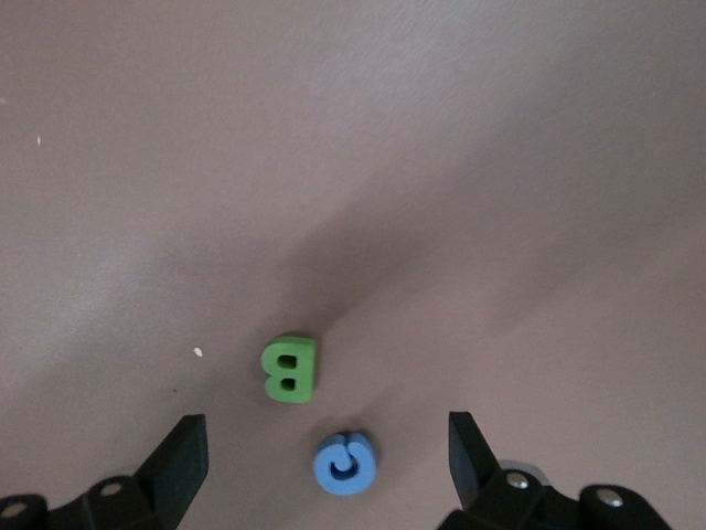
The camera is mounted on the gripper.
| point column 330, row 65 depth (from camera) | 18.7 centimeters. |
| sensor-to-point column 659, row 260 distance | 21.1 centimeters. |
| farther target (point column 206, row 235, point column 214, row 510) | Point column 214, row 510. |
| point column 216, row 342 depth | 21.5 centimeters. |
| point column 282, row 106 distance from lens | 19.0 centimeters. |
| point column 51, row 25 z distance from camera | 18.0 centimeters. |
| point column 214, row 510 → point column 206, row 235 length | 15.6 centimeters. |
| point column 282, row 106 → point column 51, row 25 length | 10.2 centimeters. |
